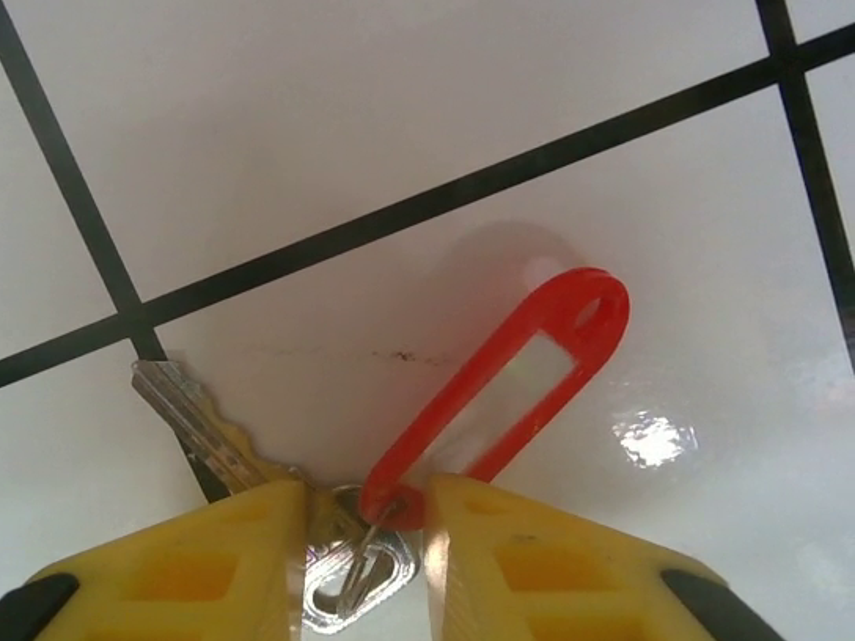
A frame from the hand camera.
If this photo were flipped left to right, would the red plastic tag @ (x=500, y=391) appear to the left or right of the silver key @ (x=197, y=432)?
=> left
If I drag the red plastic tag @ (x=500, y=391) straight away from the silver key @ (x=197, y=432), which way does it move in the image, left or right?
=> right
